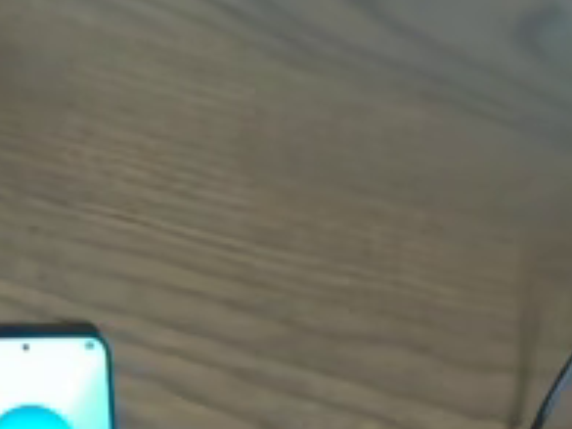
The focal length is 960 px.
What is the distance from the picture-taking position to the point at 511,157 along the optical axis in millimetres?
593

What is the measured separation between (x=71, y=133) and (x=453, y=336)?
235 mm

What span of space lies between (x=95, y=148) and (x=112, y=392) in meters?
0.11

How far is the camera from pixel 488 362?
54.0 centimetres

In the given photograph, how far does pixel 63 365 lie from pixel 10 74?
0.416 feet

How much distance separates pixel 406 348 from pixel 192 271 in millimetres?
130

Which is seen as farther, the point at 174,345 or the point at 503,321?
the point at 503,321

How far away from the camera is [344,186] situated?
0.51m

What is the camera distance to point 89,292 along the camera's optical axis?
1.312ft

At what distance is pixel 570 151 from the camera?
24.78 inches

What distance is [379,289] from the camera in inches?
19.85

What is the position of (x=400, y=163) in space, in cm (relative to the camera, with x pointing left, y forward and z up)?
(-5.8, 53.5, 2.8)

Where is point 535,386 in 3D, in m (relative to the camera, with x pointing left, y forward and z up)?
(-0.130, 0.558, -0.092)

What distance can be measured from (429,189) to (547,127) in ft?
0.38

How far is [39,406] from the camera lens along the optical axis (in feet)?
1.20

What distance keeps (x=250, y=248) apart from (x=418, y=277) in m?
0.11

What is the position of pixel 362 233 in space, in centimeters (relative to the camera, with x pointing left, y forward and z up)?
(-3.6, 50.6, -0.9)

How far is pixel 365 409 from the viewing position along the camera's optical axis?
480 mm

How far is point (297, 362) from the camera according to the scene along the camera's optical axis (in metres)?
0.46
